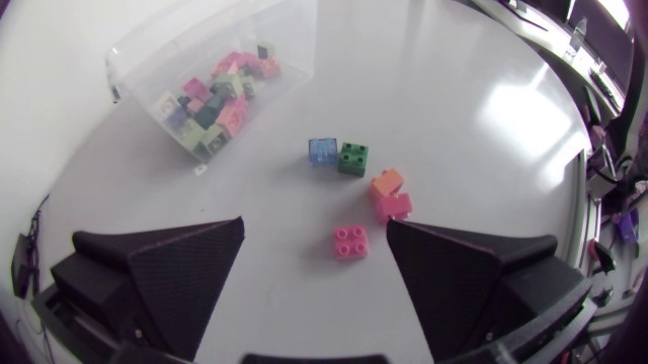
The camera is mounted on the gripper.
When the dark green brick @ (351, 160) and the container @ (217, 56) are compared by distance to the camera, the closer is the container.
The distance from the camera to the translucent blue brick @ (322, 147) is 0.257 metres.
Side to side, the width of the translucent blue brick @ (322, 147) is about 0.031 metres.
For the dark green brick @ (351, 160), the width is 0.032 metres.
